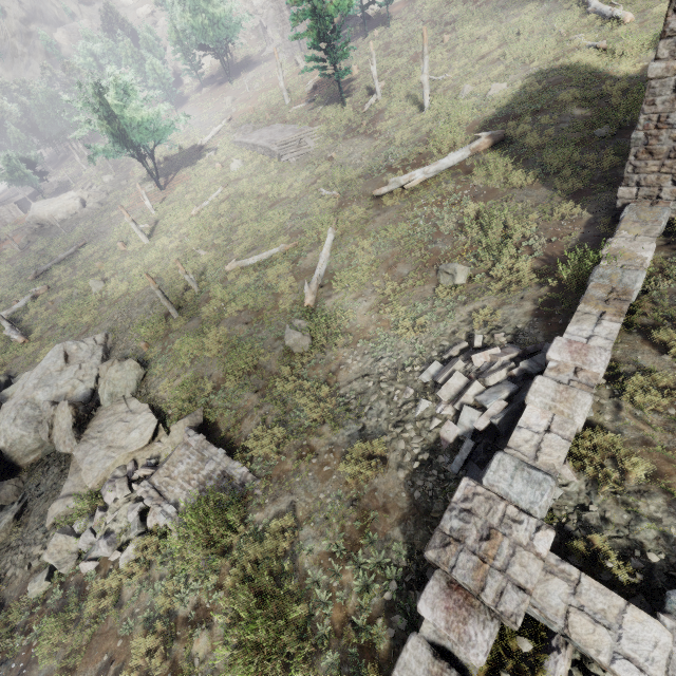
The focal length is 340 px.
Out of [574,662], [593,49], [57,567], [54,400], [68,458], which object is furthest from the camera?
[593,49]

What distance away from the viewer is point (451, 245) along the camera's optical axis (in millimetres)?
11383

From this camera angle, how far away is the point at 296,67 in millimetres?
42656

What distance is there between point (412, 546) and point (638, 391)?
184 inches

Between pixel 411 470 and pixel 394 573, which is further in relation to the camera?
pixel 411 470

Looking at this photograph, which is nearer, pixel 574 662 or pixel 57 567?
pixel 574 662

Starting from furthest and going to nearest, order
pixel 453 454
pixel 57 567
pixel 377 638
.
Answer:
pixel 57 567, pixel 453 454, pixel 377 638

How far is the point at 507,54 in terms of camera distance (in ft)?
63.9

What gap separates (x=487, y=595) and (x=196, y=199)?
31396mm

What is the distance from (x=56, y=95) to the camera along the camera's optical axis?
66375mm

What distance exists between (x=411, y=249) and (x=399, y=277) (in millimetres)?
1248

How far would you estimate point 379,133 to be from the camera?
69.7 ft

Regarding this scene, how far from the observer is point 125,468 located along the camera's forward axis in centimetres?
1048

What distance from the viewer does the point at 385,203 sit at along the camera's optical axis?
46.8 ft

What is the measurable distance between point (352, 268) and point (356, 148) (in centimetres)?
1275

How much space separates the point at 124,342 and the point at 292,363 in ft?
33.5

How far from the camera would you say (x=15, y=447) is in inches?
496

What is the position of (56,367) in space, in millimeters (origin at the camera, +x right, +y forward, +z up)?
(-12447, 14945, -1284)

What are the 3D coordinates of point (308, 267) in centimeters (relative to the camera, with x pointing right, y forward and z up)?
(-118, 1375, 286)

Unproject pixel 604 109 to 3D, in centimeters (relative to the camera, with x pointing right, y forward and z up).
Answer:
(981, 1243, 841)

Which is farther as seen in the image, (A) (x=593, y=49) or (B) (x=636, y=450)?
(A) (x=593, y=49)

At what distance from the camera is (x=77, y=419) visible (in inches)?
475

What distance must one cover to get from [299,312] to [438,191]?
285 inches
